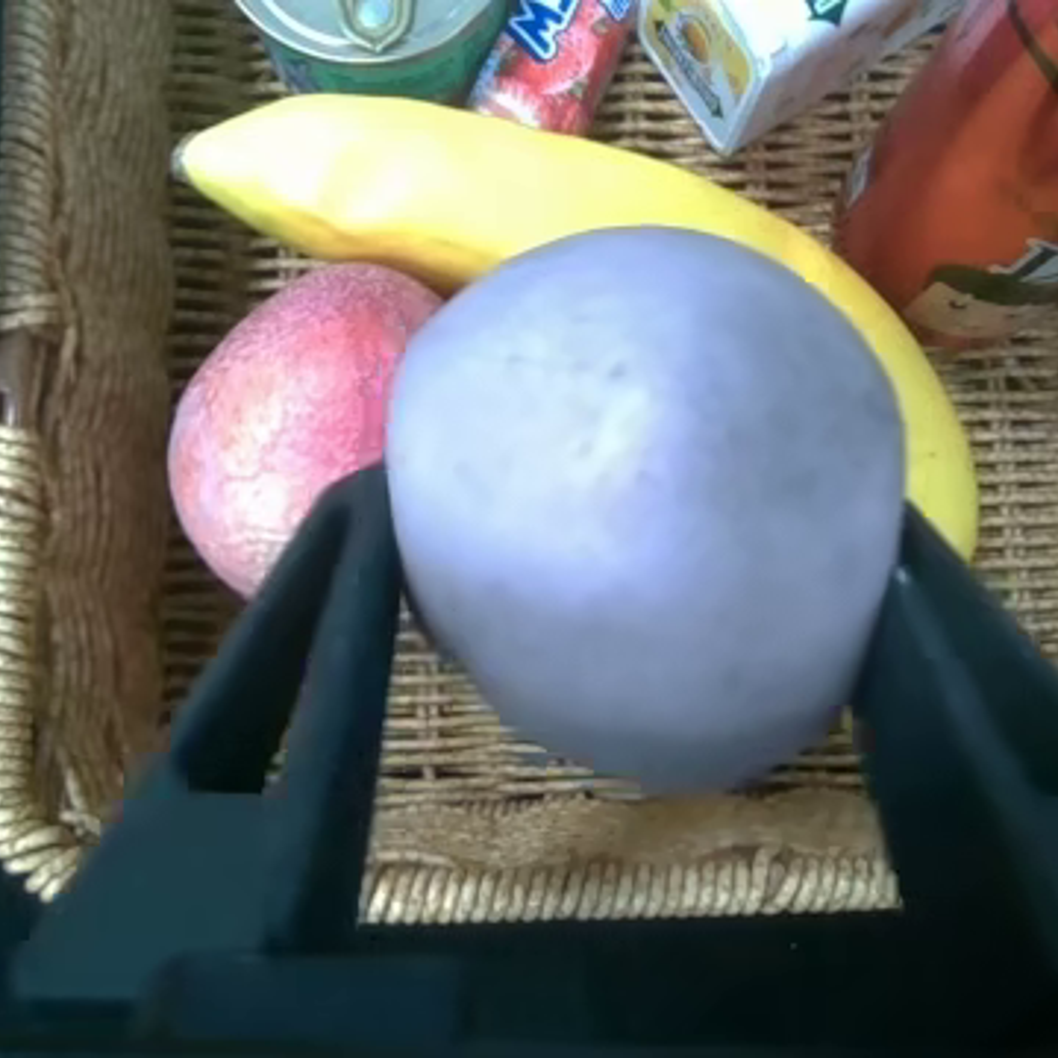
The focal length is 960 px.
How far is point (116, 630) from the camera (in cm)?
19.5
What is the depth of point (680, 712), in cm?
10.8
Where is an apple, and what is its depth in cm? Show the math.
Location: (268, 427)
Edges: (183, 524), (412, 280)
Size in pixels = √((412 − 183)² + (524 − 280)²) = 335 px
Real size ≈ 6.3 cm
Depth = focal length × real size / size in pixels = 960 × 6.3 / 335 = 18.1 cm
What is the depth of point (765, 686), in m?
0.108
